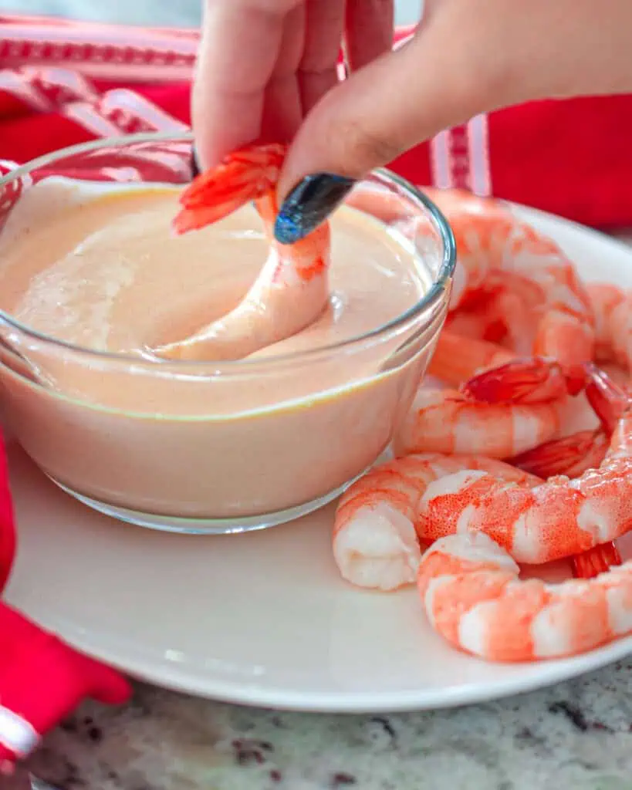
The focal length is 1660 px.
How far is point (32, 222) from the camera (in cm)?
37.5
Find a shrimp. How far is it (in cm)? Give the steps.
Position in the image: (279, 272)
Opposite edges: (248, 146), (259, 349)
Apparent size = sqrt((259 - 248)^2 + (349 - 146)^2) = 203 px
Actual size: about 4.2 cm
Distance from the camera = focal length * actual size / apparent size = 1660 * 4.2 / 203 = 34.3 cm
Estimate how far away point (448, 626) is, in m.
0.31
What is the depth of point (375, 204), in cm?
38.9
